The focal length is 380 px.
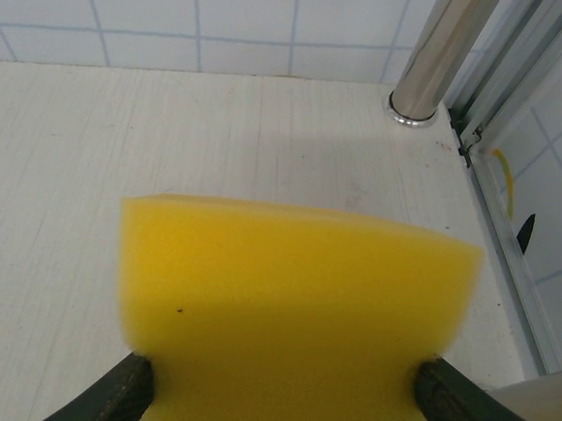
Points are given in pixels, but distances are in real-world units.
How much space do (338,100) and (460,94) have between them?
0.533 feet

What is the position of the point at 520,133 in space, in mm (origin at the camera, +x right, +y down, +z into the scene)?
(195, -62, 308)

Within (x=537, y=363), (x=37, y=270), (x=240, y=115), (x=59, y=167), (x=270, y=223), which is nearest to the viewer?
(x=270, y=223)

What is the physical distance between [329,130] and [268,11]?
0.122 meters

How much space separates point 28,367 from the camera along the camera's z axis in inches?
5.21

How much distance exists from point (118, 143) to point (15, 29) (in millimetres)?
175

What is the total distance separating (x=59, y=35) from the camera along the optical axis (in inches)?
10.88

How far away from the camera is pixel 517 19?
0.260 meters

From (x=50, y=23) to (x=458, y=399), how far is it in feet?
1.085

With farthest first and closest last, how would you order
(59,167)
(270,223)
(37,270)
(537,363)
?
(537,363)
(59,167)
(37,270)
(270,223)

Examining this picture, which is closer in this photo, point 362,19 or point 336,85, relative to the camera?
point 336,85

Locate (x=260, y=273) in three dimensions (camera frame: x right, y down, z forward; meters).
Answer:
(-0.004, 0.013, 0.079)

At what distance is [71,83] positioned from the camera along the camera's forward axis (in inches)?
8.06

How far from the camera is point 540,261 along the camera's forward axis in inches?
11.26

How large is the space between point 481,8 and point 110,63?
0.263 metres

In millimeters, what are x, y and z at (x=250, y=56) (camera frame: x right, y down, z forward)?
(-24, -121, 296)

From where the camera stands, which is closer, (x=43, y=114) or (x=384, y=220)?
(x=384, y=220)

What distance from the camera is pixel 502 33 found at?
27.4 cm

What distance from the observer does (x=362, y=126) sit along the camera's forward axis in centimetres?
20.6

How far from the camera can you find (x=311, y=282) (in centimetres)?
8.0

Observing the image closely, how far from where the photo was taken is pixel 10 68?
0.207 m

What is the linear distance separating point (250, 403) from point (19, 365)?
101mm

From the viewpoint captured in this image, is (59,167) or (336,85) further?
(336,85)
